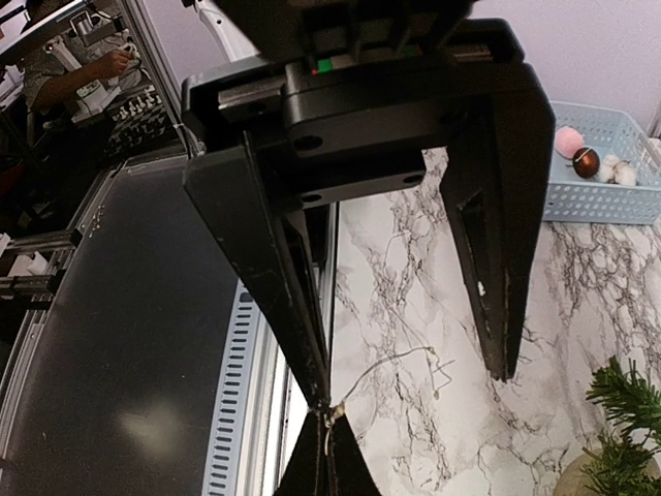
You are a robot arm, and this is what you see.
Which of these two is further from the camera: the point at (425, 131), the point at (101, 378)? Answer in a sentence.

The point at (101, 378) sits farther back.

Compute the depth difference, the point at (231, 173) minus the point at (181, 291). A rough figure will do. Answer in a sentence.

Depth difference is -39 centimetres.

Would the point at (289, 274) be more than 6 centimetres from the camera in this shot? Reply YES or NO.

YES.

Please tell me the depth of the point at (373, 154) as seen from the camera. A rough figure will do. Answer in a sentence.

It's about 12 centimetres away.

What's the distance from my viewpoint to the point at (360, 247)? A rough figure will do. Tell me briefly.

Estimated at 47 centimetres.

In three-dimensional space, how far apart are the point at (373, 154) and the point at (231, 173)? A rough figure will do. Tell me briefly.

About 6 centimetres apart.

